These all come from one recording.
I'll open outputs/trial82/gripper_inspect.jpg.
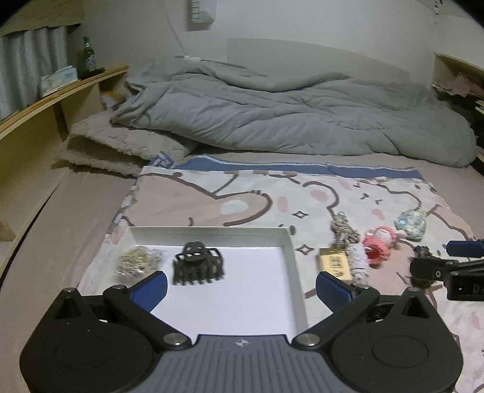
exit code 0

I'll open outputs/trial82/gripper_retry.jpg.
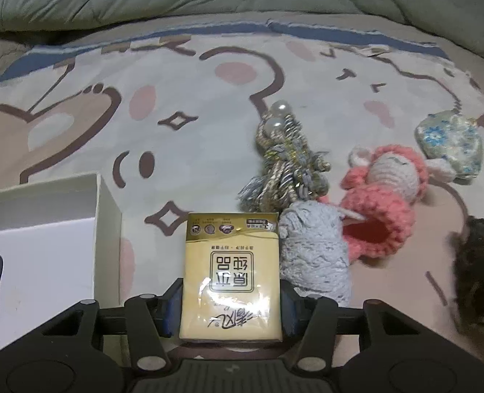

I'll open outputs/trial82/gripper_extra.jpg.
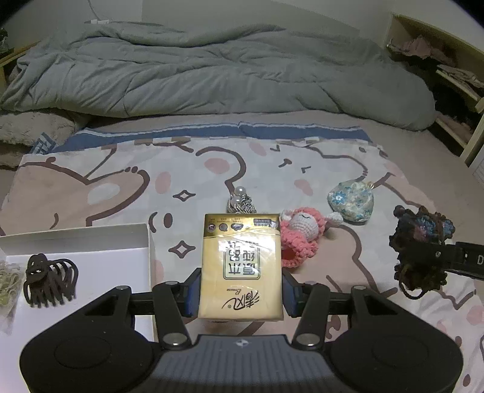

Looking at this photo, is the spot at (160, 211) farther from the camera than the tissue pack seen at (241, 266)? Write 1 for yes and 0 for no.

1

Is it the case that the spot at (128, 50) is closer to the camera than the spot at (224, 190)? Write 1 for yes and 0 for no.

0

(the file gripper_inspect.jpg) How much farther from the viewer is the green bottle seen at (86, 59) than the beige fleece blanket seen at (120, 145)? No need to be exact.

by 6 inches

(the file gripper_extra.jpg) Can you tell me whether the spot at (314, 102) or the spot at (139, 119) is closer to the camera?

The spot at (139, 119) sits closer.

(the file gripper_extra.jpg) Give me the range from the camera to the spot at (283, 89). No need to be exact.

Roughly 24 inches from the viewpoint.

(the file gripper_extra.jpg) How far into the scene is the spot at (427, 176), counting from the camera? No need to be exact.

Somewhere near 21 inches.

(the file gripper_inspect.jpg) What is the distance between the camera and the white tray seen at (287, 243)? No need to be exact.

It's 16 inches away.

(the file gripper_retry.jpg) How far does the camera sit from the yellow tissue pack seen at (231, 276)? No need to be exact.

5 inches, roughly.

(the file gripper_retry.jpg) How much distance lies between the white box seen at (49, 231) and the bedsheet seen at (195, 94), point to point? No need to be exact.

I'd say 7 inches.

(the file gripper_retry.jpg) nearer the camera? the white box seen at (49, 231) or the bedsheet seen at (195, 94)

The white box is in front.

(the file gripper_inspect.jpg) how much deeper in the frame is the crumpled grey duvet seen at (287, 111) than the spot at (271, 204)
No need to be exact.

10 inches, approximately.

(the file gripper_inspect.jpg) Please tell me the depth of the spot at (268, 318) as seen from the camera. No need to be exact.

Roughly 13 inches from the viewpoint.

